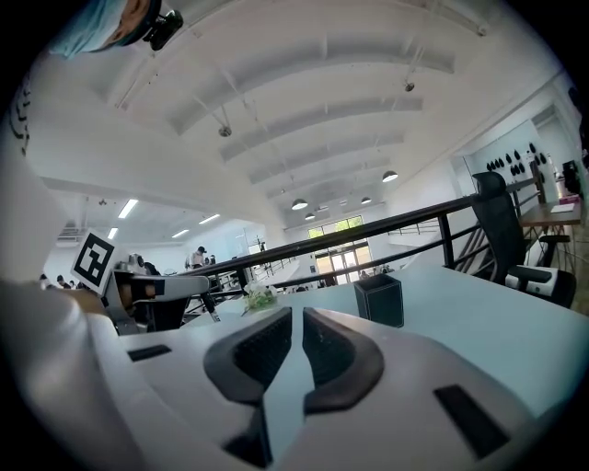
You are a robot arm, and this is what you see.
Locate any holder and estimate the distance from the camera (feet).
(379, 300), 0.9ft

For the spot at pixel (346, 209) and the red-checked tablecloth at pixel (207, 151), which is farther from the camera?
no red-checked tablecloth visible

